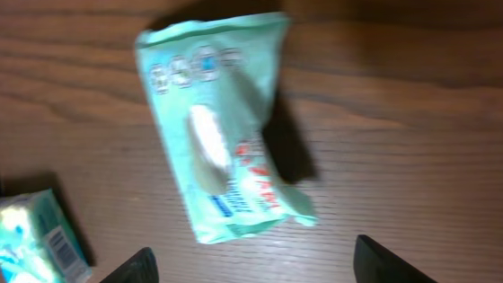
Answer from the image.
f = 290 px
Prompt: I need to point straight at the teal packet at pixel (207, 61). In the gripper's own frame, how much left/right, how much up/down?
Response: 0.7 inches left; 2.3 inches up

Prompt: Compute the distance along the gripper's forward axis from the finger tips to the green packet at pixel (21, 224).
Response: roughly 3.1 inches

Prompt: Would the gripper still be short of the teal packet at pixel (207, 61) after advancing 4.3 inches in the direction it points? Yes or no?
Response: no

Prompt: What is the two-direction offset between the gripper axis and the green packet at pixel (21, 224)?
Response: 5.7 inches left; 1.7 inches down

